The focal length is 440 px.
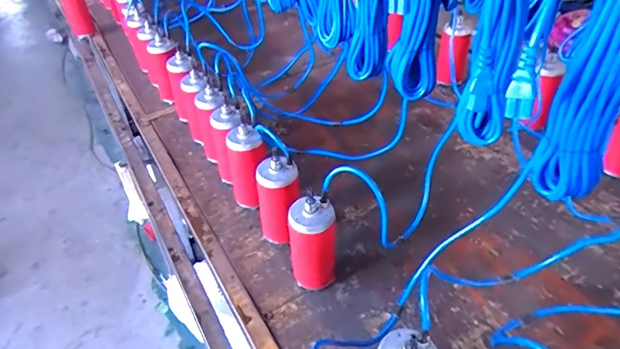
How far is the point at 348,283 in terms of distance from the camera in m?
0.773

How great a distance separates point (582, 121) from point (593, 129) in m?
0.016

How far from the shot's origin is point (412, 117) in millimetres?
1181

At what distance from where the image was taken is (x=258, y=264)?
2.731ft

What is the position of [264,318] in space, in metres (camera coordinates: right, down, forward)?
(-0.079, 0.249, 0.751)

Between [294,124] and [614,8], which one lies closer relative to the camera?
[614,8]

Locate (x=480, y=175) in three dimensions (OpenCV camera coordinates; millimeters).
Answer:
(389, 3, 999)

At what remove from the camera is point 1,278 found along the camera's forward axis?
1.868 m

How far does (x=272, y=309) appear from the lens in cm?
76.2

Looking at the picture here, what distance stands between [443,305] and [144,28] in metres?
1.065

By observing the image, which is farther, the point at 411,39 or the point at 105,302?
the point at 105,302

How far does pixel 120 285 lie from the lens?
167.1cm

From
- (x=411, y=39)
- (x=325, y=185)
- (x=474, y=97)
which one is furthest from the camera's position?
(x=325, y=185)

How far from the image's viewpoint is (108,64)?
1471 mm

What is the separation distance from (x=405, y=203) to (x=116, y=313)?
1.257 metres

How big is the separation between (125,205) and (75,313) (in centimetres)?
50.7

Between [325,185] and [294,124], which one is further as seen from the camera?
[294,124]

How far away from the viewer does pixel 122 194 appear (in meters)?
1.984

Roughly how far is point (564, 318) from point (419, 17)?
0.540 m

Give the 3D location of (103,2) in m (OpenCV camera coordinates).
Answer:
(-0.854, -0.712, 1.792)

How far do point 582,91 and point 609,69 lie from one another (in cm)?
2.8

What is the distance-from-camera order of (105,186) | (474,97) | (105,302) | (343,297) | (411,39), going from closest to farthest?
(474,97) < (411,39) < (343,297) < (105,302) < (105,186)

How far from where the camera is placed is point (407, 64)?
635 mm
